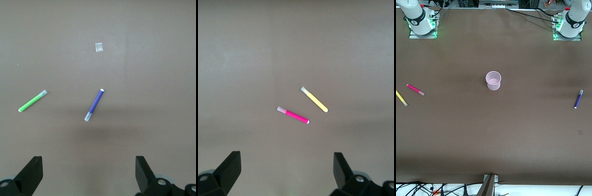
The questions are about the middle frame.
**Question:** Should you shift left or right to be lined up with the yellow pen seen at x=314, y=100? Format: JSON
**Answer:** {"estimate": "right"}

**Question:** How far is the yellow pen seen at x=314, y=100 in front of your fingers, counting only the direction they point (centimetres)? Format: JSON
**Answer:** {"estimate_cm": 43.3}

